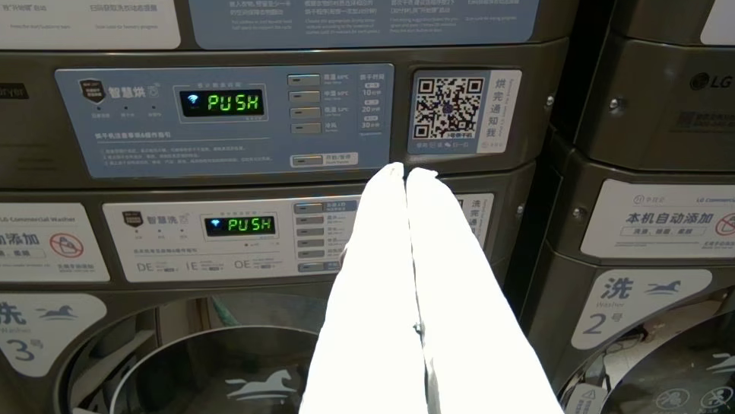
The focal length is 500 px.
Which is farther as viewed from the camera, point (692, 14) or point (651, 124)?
point (651, 124)

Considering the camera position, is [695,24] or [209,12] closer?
[209,12]

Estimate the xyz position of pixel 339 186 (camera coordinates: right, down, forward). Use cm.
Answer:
(-2.9, -2.0, 49.7)

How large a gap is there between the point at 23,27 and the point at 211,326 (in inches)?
14.69

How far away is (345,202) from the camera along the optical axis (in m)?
0.509

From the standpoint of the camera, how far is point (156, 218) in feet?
1.631

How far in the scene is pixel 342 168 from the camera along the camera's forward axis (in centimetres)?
48.5

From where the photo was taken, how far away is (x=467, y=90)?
463mm

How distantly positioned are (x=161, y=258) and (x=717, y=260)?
0.651m

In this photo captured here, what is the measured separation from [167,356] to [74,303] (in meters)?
0.138

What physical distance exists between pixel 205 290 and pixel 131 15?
0.295m

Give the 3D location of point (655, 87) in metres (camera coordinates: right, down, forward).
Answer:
(0.274, -0.113, 0.483)

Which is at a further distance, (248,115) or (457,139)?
(457,139)

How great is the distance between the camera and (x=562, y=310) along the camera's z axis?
2.183 ft

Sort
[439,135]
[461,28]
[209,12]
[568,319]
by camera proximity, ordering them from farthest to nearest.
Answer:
[568,319] → [439,135] → [461,28] → [209,12]

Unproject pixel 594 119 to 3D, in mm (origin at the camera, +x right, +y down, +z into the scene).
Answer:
(236, -91, 528)

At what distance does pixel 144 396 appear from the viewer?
683 mm

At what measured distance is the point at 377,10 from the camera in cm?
40.5

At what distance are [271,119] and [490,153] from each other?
0.714 feet

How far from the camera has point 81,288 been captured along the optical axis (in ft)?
1.809

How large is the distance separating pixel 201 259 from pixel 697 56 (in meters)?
0.519

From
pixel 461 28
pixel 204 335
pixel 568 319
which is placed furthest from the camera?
pixel 568 319

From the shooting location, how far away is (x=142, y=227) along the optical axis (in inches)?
19.78
